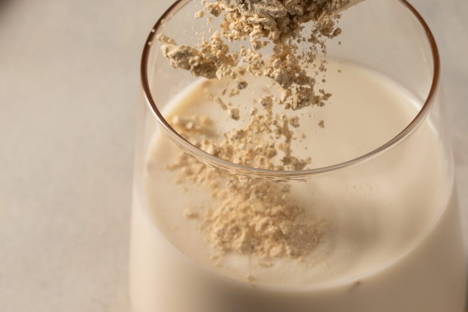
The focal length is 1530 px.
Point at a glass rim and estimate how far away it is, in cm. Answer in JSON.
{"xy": [284, 172], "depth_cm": 33.9}
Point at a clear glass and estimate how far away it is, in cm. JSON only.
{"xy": [359, 258], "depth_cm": 36.7}
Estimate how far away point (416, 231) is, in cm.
37.2
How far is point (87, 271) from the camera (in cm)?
47.2
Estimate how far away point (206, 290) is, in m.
0.370
